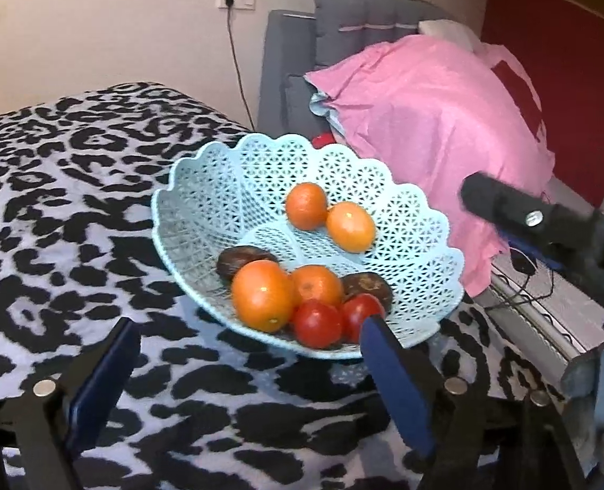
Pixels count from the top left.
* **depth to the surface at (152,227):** 244 millimetres
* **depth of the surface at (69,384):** 63 millimetres
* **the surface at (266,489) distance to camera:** 121 millimetres
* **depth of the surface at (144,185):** 279 millimetres
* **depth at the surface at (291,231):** 278 millimetres
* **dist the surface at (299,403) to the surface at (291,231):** 149 millimetres
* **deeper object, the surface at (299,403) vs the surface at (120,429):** the surface at (299,403)
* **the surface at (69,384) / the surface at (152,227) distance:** 198 millimetres
